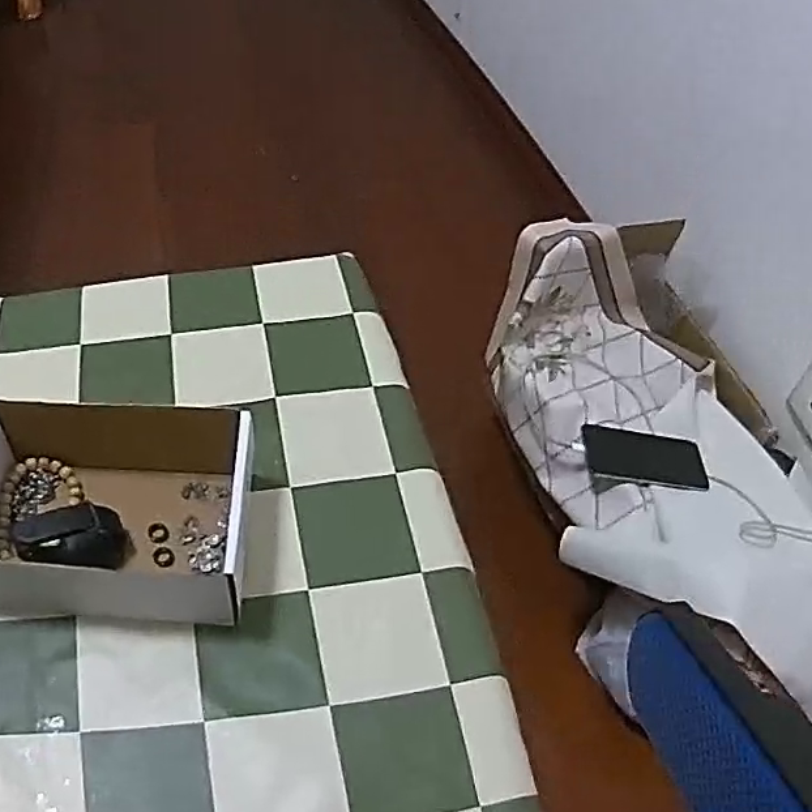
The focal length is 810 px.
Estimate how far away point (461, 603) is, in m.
0.51
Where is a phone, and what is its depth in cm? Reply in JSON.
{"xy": [622, 454], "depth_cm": 86.6}
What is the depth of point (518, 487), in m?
1.09
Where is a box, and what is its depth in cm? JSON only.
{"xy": [136, 460], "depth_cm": 55.7}
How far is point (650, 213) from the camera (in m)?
1.15
